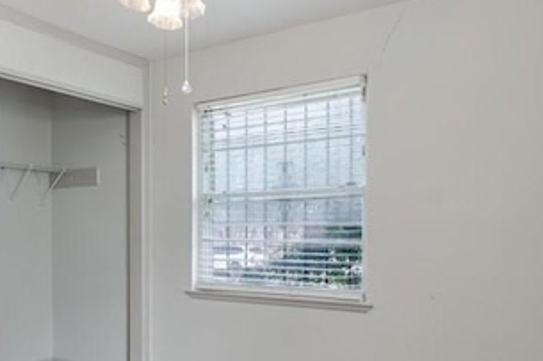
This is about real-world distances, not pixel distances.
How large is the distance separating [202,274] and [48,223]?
5.37ft

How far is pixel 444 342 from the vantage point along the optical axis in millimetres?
3153

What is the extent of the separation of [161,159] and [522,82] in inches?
92.8

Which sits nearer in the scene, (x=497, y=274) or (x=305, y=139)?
(x=497, y=274)

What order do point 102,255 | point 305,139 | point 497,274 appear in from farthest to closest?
point 102,255 > point 305,139 > point 497,274

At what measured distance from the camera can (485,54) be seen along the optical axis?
3188 mm

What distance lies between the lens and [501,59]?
315cm

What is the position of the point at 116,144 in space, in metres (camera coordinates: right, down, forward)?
(-1.23, -0.28, 4.46)

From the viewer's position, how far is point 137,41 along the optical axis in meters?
3.90

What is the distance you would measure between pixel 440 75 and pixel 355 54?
1.70 ft

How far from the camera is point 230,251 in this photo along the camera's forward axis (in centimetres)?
397

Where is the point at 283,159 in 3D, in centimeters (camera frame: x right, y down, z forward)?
(7, -13, 379)

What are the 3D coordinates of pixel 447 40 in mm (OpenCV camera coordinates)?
(921, -734, 3286)

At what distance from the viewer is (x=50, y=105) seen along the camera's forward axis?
4.84 meters

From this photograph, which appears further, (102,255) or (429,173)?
(102,255)

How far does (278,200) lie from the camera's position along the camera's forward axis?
379cm

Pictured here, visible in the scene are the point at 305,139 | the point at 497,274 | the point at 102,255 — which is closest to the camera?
the point at 497,274

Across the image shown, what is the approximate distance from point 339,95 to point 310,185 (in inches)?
22.7

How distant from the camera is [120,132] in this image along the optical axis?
4.44 m

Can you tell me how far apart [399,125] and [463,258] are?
819 mm

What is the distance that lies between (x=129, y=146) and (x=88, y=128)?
0.58m

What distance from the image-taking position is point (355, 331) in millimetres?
3402

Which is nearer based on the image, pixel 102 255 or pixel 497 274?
pixel 497 274
